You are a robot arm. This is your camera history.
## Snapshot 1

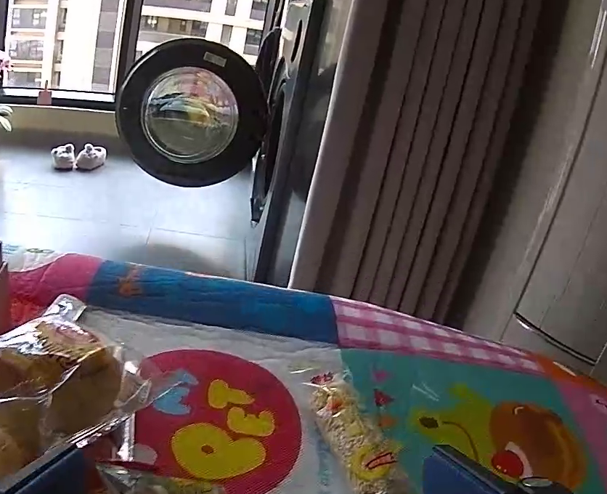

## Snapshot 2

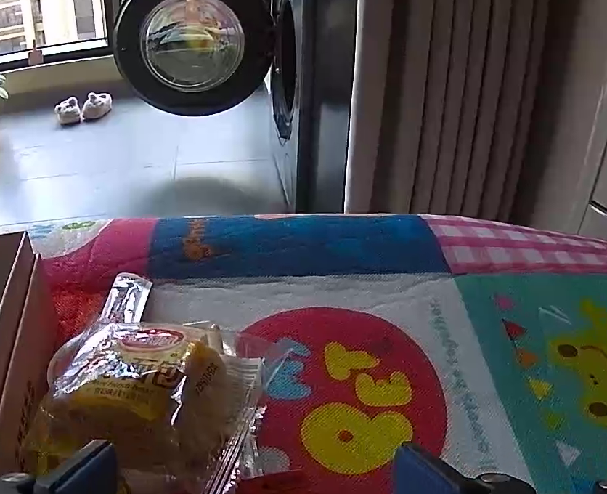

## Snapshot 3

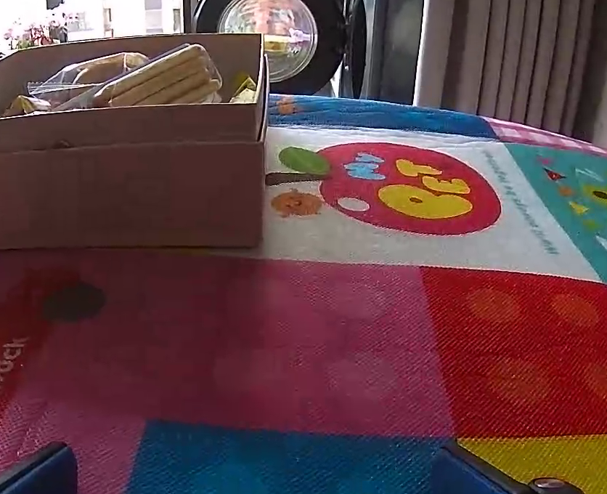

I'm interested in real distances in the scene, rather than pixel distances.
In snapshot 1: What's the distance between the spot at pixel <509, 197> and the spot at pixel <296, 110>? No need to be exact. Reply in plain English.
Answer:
I'd say 569 millimeters.
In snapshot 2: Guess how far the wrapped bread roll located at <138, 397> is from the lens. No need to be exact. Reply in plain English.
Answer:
191 millimeters from the camera.
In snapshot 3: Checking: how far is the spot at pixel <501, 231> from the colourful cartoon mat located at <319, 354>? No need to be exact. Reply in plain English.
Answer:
146 millimeters or so.
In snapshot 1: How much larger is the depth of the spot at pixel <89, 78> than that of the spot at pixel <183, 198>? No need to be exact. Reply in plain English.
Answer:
393 millimeters farther.
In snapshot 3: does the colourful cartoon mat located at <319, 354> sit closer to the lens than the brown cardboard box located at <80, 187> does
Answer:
Yes.
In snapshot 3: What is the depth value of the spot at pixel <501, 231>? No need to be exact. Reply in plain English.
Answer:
I'd say 283 millimeters.
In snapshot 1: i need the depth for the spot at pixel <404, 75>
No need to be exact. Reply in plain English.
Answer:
About 760 millimeters from the camera.
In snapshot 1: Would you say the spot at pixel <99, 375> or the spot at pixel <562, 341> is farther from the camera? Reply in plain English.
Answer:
Farther: the spot at pixel <562, 341>
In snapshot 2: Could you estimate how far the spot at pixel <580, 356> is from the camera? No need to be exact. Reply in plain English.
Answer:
The depth is 302 millimeters.
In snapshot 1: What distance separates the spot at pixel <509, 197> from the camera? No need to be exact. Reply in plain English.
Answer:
The depth is 813 millimeters.
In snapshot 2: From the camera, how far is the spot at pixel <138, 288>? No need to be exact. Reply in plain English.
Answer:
Roughly 320 millimeters.
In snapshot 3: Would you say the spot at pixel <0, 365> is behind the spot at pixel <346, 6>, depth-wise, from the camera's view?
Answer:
No.
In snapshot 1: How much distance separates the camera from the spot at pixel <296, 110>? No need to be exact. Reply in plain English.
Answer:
I'd say 1211 millimeters.
